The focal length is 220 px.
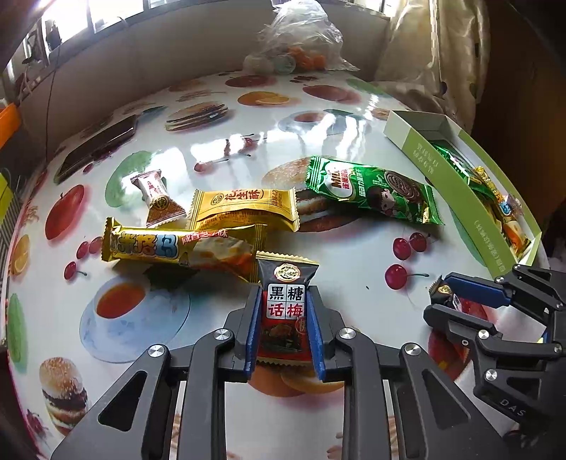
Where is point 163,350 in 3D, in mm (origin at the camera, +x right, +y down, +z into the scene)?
(-44, 43, 65)

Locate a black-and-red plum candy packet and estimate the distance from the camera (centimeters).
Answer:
[285, 311], 11.0 centimeters

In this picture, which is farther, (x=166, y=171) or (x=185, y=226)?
(x=166, y=171)

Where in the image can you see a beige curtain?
(432,53)

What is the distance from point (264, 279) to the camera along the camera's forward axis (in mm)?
118

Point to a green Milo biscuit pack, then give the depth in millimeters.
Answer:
(375, 191), 162 millimeters

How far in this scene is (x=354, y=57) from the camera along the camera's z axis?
477 mm

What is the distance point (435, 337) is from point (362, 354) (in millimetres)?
102

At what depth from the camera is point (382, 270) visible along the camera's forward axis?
143 millimetres

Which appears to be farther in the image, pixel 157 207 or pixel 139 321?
pixel 157 207

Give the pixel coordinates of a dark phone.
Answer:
(99, 149)

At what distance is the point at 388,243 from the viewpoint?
6.08 inches

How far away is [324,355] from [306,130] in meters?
0.234

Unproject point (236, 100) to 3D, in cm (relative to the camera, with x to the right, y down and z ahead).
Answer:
(-6.8, -20.9, 27.9)

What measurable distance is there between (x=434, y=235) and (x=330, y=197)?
0.103 meters

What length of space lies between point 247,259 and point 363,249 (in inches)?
3.26

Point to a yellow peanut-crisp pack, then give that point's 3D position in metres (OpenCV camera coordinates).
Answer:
(244, 209), at (-0.024, -0.019, 0.141)

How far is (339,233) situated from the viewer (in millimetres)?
158

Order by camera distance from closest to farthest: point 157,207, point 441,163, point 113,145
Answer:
1. point 157,207
2. point 441,163
3. point 113,145

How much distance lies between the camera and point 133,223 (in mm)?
159

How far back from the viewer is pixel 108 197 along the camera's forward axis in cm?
17.6

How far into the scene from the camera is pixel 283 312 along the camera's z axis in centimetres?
11.0

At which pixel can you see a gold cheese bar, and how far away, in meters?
[180, 248], 0.124 meters
